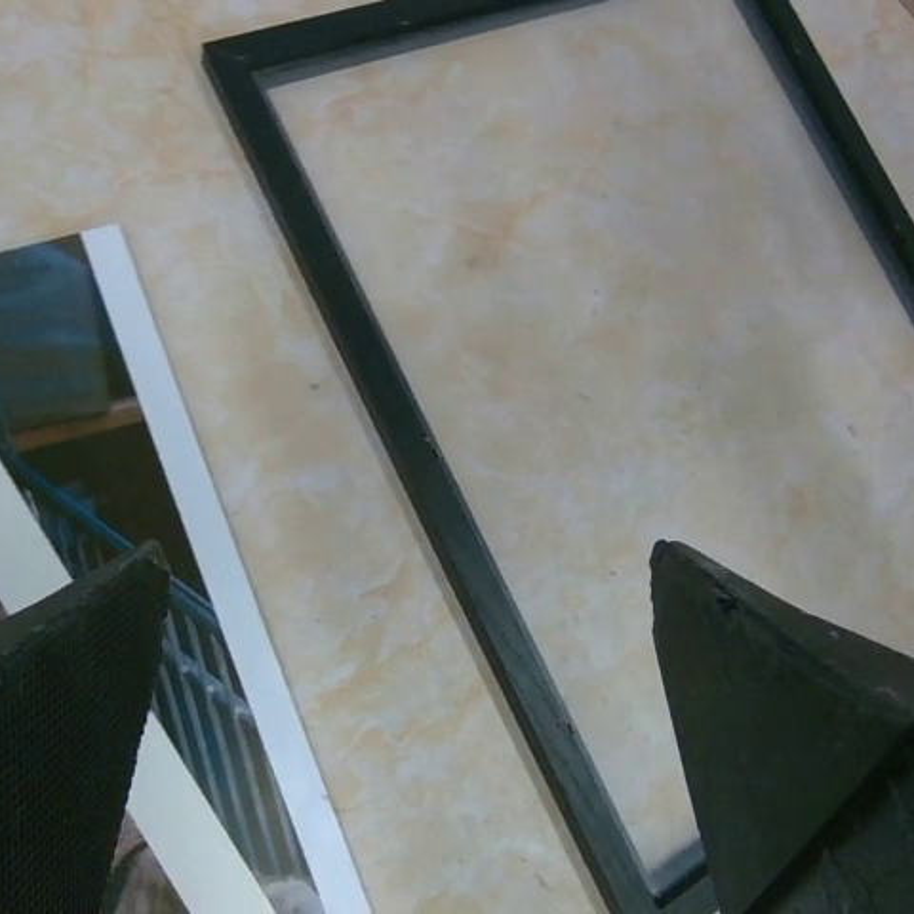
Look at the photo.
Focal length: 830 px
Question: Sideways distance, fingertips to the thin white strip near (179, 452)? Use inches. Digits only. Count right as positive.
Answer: -3.7

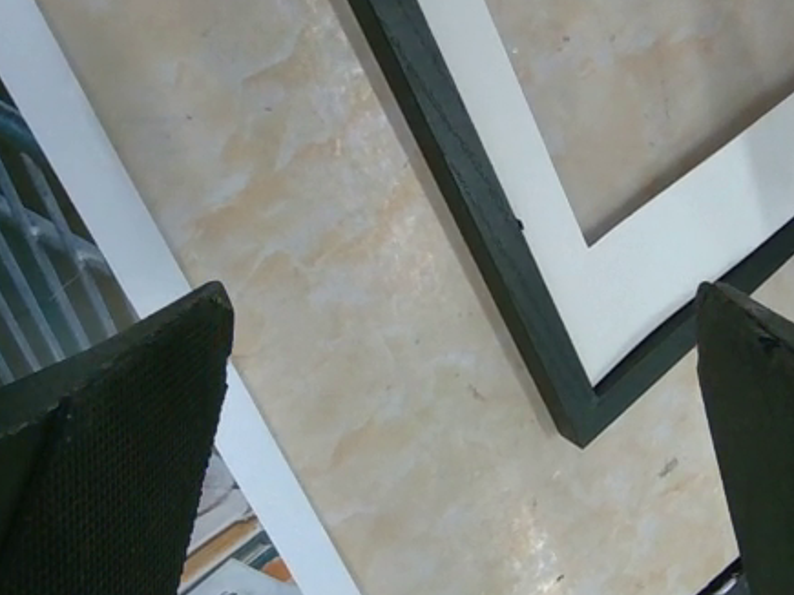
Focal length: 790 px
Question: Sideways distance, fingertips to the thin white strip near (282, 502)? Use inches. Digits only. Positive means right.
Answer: -2.3

